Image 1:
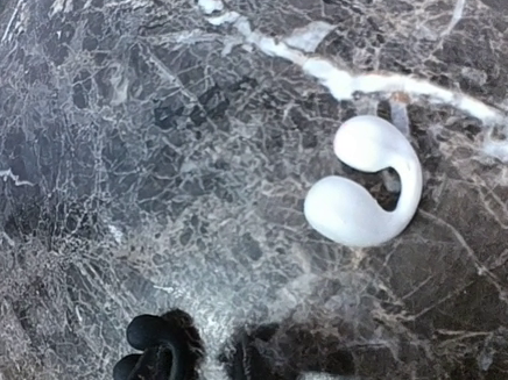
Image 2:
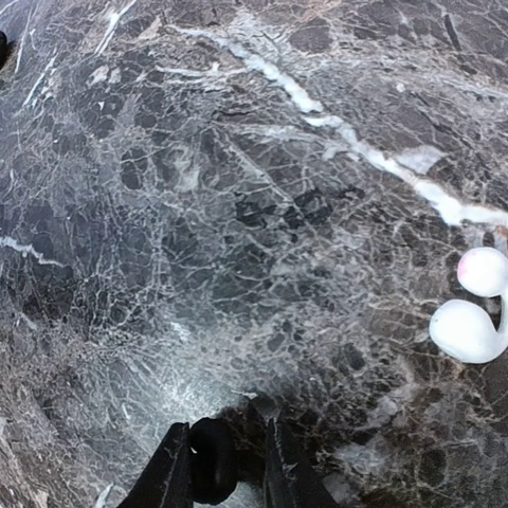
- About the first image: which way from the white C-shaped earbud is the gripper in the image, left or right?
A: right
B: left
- B: left
